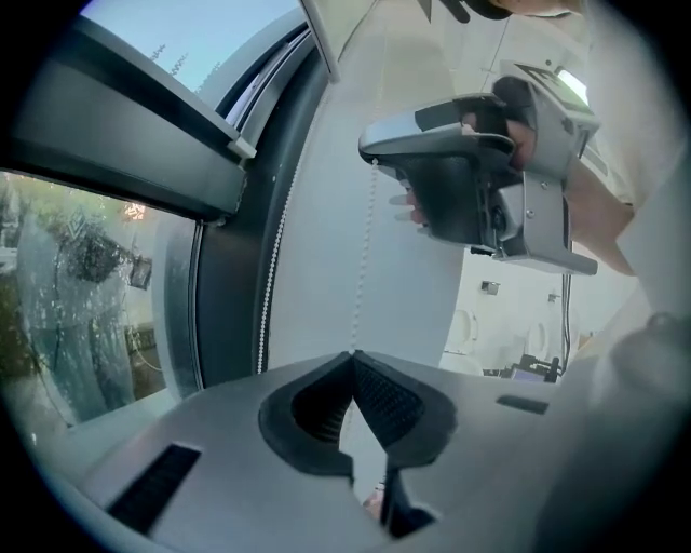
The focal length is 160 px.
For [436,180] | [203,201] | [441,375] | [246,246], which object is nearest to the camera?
[441,375]

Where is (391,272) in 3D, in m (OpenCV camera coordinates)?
(0.052, -0.002, 0.189)

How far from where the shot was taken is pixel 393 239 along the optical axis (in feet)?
0.610

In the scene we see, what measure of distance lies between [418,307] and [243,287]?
0.218 meters

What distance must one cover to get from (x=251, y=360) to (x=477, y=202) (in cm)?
30.0

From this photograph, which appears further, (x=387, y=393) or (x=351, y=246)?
(x=351, y=246)

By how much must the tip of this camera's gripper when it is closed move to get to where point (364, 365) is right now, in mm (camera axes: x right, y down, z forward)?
(2, 1, -20)

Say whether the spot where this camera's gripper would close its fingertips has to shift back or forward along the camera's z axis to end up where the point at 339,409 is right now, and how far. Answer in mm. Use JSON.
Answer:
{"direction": "back", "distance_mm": 25}

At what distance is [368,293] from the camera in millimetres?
195

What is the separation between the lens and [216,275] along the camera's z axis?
0.630 ft

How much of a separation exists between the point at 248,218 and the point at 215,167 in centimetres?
7.3

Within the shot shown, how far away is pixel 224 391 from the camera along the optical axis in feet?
0.175

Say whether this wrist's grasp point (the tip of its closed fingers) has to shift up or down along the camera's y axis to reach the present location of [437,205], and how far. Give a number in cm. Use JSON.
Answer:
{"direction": "up", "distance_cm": 10.7}

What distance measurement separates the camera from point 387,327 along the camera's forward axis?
0.192 m

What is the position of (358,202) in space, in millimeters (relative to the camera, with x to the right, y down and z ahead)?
(14, -88, 189)

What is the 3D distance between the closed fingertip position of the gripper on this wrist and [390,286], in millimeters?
99

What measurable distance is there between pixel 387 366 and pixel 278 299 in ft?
0.575

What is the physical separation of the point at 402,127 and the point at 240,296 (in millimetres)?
241

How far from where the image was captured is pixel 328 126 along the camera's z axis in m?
0.195

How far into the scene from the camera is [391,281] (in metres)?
0.189

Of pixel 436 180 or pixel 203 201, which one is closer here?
pixel 436 180

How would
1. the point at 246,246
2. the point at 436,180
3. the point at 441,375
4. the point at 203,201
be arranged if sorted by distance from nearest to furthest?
1. the point at 441,375
2. the point at 436,180
3. the point at 203,201
4. the point at 246,246

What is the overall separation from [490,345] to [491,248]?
6.889 feet

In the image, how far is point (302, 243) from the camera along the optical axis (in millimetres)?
205

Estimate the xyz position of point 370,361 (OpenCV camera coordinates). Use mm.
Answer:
(14, 52, 90)

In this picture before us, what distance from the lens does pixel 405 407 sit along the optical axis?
2.38 inches
